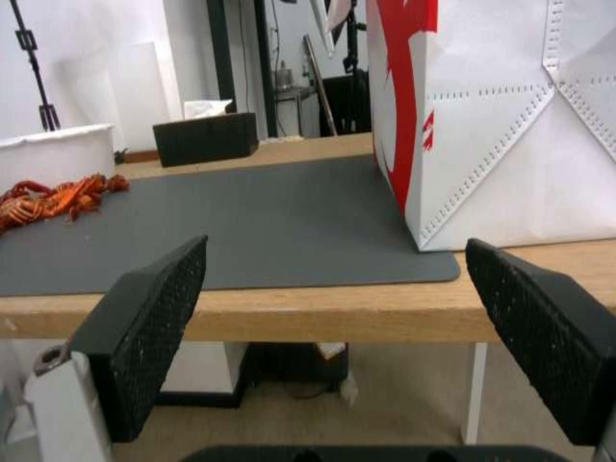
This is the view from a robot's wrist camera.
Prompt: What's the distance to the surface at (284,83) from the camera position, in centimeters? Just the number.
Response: 207.5

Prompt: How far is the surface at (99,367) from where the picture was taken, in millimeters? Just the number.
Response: 67

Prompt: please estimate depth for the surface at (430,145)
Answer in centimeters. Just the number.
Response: 23.7

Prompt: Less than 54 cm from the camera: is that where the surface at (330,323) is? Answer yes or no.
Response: Yes.

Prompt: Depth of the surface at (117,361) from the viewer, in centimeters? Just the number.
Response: 6.8

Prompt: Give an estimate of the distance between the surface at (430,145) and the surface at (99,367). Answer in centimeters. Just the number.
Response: 23.0

